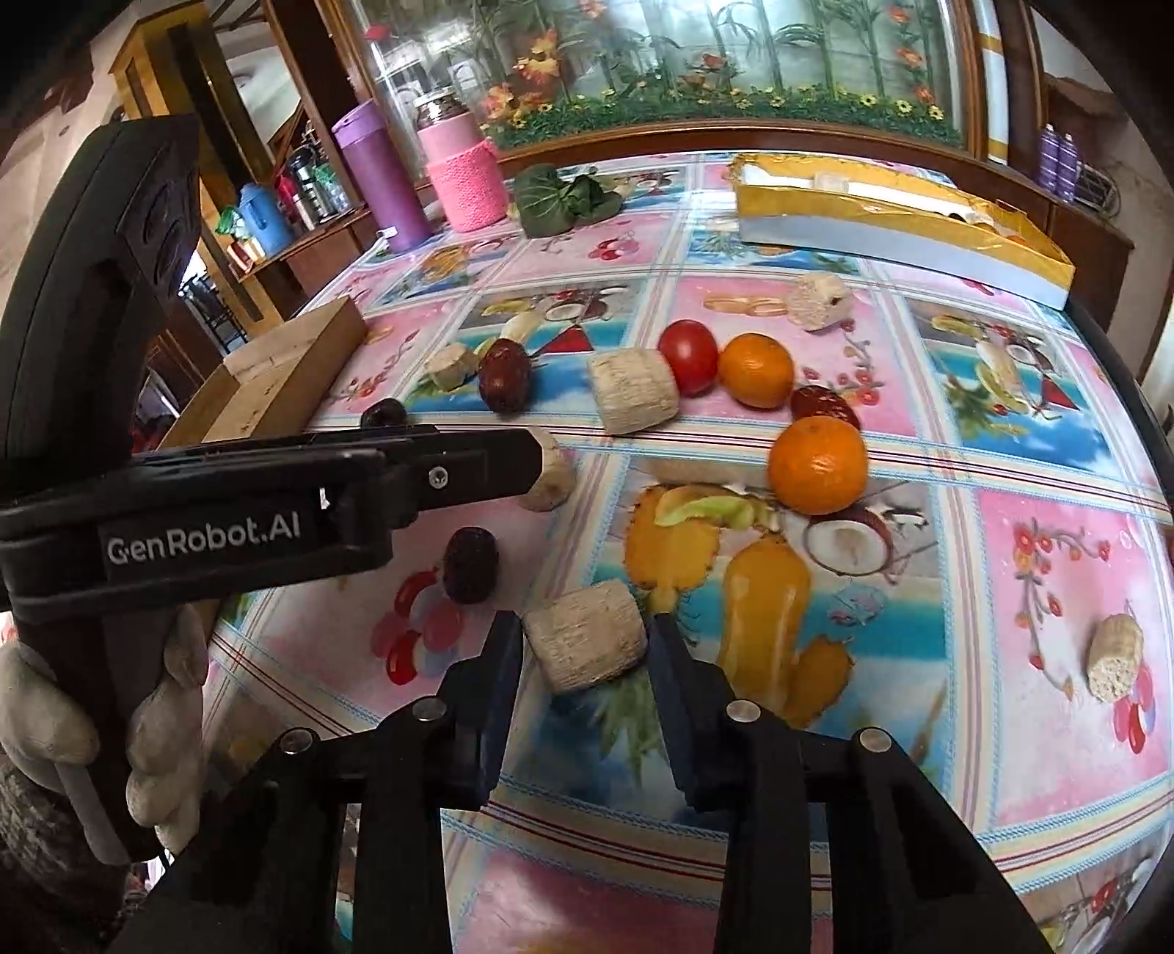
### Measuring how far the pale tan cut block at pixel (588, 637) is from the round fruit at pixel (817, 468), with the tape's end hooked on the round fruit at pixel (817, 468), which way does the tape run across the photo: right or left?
left

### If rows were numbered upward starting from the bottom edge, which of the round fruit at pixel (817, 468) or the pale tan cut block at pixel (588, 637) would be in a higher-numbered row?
the round fruit

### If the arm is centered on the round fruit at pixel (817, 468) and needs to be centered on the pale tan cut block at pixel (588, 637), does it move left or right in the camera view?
left

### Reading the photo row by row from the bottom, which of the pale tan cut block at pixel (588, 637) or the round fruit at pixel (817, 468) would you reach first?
the pale tan cut block

